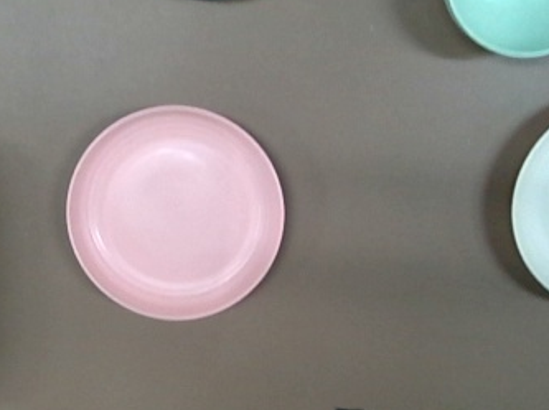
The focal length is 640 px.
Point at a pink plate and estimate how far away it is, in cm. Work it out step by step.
Location: (173, 203)
Endpoints: (68, 212), (282, 212)
Apparent size = 282 − 68 = 214 px
Actual size ≈ 19.9 cm
Distance = focal length × actual size / apparent size = 640 × 19.9 / 214 = 59.5 cm
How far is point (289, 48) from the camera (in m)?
0.575
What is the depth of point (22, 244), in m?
0.620
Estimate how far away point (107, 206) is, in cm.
60.5
